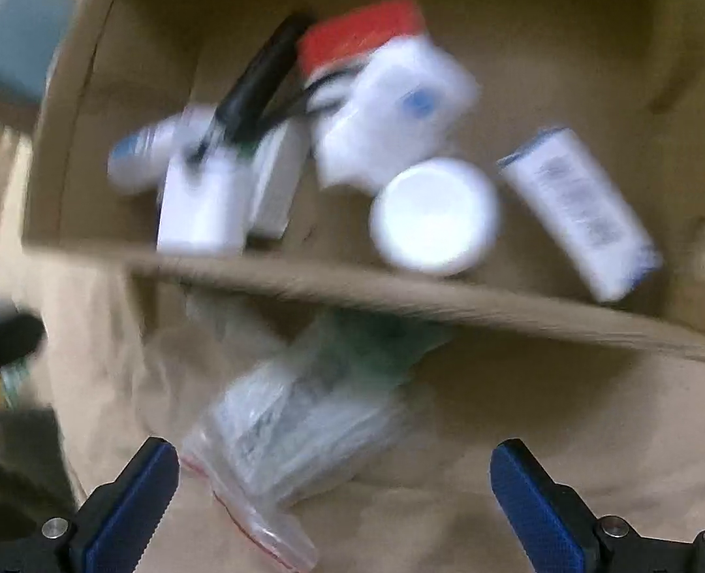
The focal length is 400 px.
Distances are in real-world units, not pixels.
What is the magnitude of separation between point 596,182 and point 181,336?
0.676 ft

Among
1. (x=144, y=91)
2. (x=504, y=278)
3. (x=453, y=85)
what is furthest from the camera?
(x=144, y=91)

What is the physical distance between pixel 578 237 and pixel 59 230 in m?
0.249

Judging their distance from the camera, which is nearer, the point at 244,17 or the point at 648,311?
the point at 648,311

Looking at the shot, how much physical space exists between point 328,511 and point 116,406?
5.51 inches

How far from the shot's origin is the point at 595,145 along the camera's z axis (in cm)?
15.3

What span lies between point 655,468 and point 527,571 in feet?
0.247

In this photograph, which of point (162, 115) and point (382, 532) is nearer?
point (382, 532)

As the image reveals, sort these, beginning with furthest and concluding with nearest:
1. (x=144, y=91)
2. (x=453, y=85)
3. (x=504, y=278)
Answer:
(x=144, y=91)
(x=504, y=278)
(x=453, y=85)

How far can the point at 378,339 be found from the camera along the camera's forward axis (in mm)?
168

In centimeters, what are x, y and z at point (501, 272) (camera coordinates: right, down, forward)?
(6.3, -0.6, 16.1)

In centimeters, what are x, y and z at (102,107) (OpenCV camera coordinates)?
(-14.6, -11.0, 18.8)

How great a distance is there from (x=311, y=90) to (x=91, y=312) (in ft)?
0.619

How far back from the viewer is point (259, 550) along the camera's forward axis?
0.168m

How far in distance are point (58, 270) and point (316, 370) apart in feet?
0.692

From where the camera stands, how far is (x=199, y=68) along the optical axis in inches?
8.50

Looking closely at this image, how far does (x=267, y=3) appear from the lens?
0.681ft

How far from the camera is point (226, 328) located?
0.191 m

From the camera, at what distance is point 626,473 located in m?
0.133

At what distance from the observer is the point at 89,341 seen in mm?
215

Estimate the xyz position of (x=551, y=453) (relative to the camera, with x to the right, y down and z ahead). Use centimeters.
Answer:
(8.6, 6.9, 14.5)

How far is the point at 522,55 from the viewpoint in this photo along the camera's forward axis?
0.547 ft
